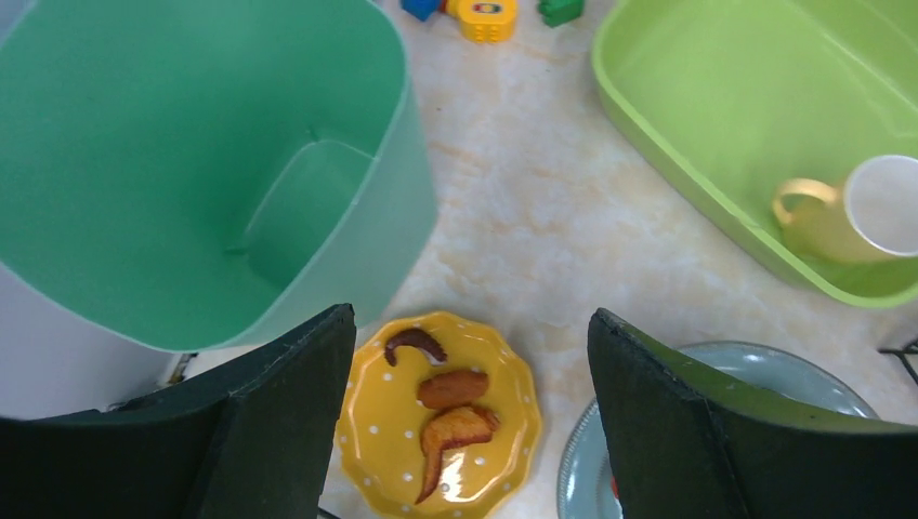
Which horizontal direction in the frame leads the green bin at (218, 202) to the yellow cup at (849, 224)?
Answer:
Right
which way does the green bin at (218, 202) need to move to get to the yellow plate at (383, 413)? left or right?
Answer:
Right
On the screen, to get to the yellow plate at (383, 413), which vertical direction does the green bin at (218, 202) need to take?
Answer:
Down
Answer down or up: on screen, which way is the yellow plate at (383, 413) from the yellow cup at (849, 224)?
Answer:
Down
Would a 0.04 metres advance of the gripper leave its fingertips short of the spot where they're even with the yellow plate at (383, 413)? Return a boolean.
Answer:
True
